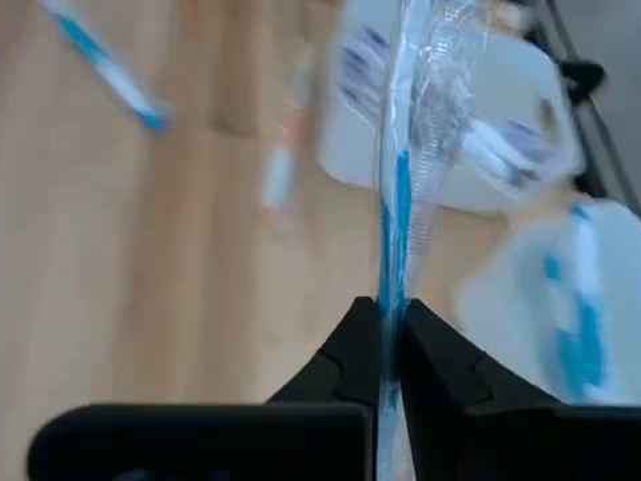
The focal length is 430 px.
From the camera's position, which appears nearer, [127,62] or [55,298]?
[55,298]

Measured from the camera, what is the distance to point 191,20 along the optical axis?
380 millimetres

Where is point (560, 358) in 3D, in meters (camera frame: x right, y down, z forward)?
(0.159, 0.078, 0.277)

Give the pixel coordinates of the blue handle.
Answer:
[386,286]

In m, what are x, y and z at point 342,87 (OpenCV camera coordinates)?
(0.017, -0.112, 0.320)

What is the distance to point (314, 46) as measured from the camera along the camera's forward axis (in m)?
0.410

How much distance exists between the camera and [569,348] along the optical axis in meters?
0.278

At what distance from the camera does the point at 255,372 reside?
0.269 m

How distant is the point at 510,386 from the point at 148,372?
0.236 metres

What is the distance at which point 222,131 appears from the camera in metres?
0.339

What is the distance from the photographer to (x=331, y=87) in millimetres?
346

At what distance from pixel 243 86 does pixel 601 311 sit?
31.7 centimetres

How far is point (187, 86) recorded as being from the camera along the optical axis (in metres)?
0.349

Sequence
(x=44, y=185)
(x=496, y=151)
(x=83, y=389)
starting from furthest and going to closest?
(x=496, y=151), (x=44, y=185), (x=83, y=389)

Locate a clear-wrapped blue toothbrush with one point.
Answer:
[390,201]

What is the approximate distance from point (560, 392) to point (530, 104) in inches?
10.00

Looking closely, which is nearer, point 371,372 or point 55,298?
point 371,372

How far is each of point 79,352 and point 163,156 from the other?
141 millimetres

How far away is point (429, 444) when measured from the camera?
7.2cm
